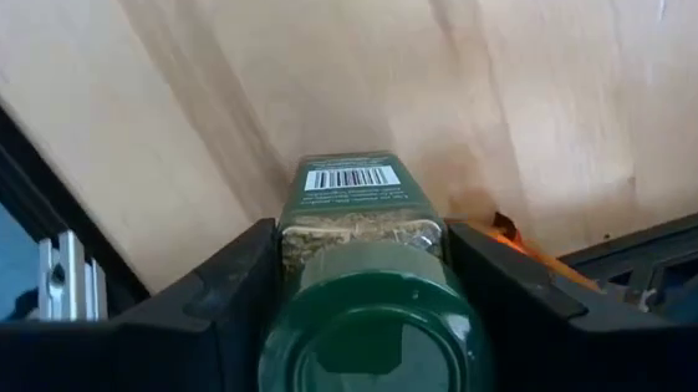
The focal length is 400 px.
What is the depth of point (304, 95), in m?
0.162
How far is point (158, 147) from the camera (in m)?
0.172
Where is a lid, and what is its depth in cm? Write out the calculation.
Pixel: (376, 330)
Edge pixels: (278, 317), (475, 317)
Span in pixels = 475 - 278 = 197 px
Physical span ~ 3.3 cm
Distance from the camera = focal length * physical span / span in pixels = 400 * 3.3 / 197 = 6.7 cm
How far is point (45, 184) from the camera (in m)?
0.179
